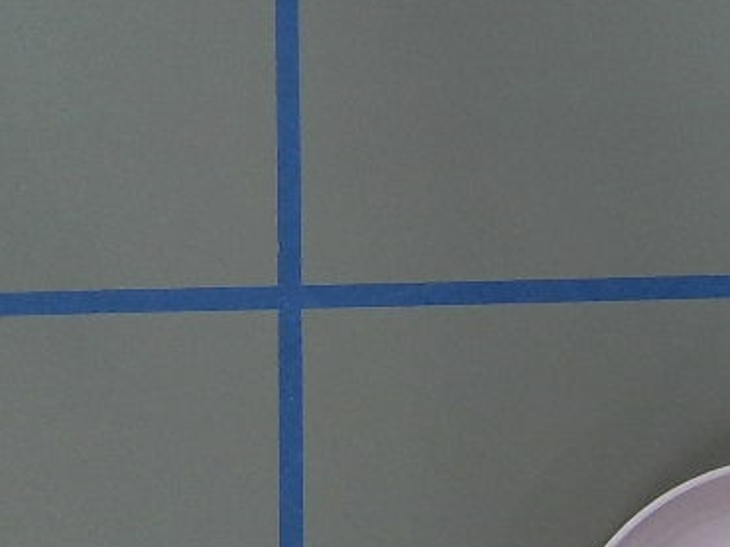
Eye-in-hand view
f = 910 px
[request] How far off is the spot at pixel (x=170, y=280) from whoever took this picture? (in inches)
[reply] Approximately 15.9 inches.
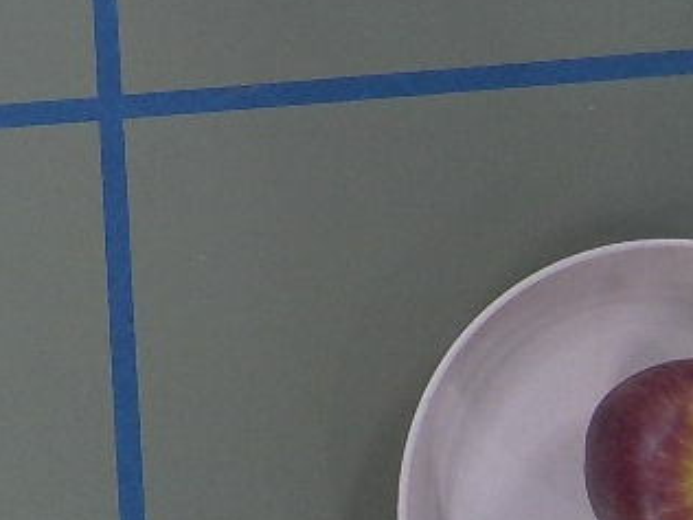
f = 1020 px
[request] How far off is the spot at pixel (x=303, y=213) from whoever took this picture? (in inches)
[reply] Approximately 16.1 inches.
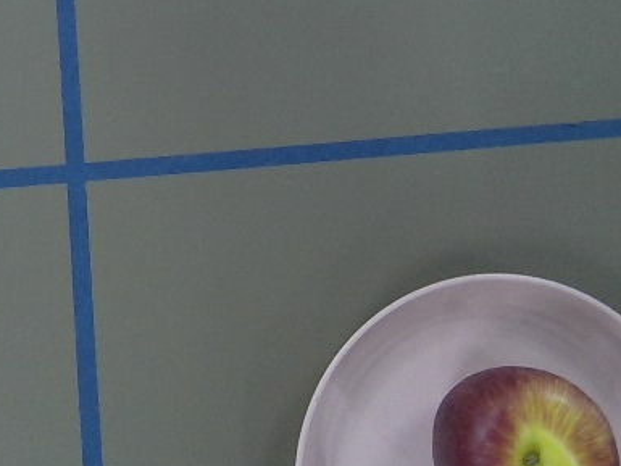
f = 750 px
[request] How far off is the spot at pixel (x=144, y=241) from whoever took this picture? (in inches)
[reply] Approximately 15.4 inches.
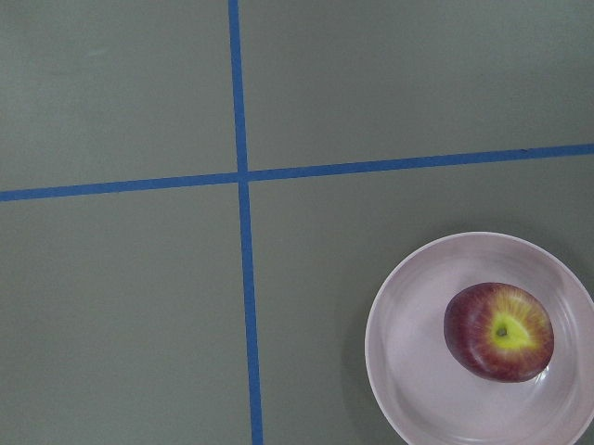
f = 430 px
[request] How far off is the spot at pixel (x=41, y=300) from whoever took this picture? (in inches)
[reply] Approximately 16.3 inches.
